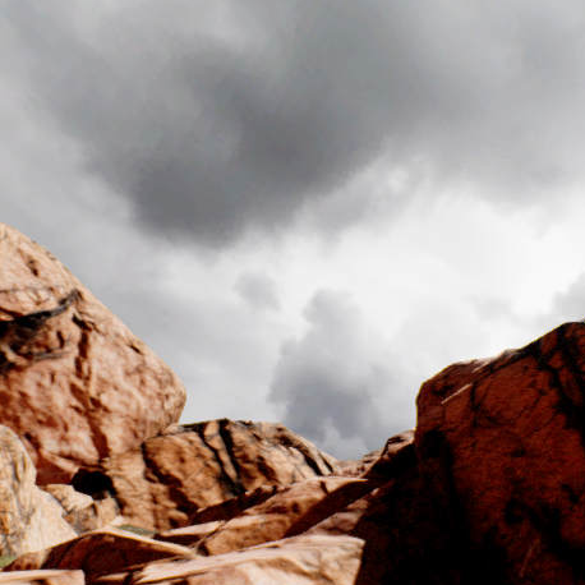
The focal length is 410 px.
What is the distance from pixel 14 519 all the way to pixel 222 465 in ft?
60.1

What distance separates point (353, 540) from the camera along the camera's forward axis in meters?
9.07

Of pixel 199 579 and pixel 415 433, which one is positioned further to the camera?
pixel 415 433

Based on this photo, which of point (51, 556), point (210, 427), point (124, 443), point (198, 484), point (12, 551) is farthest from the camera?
point (210, 427)

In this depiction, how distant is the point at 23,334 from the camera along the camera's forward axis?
30588 millimetres

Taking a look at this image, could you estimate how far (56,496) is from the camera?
23.5m

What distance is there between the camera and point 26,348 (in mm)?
30350

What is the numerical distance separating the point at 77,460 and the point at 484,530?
97.7 ft

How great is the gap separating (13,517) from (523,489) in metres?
19.6

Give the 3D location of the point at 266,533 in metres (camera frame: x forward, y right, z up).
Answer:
(12.30, -0.84, -7.63)

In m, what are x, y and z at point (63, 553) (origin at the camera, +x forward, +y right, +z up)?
(12.34, -7.37, -8.41)

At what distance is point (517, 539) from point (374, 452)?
144 ft

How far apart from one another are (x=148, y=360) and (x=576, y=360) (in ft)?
115

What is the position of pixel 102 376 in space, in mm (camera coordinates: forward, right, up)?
(33789, -16059, -7192)

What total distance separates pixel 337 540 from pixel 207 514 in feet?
29.9

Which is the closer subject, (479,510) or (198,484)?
(479,510)

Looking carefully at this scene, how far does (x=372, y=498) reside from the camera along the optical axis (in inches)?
441

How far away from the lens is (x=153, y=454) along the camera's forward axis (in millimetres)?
33167

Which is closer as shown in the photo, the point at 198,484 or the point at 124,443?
the point at 198,484

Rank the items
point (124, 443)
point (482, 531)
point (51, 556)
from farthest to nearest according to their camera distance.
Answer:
point (124, 443) > point (51, 556) > point (482, 531)

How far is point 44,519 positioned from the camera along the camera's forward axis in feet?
64.9

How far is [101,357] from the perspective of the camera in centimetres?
3438

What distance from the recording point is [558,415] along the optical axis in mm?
11175
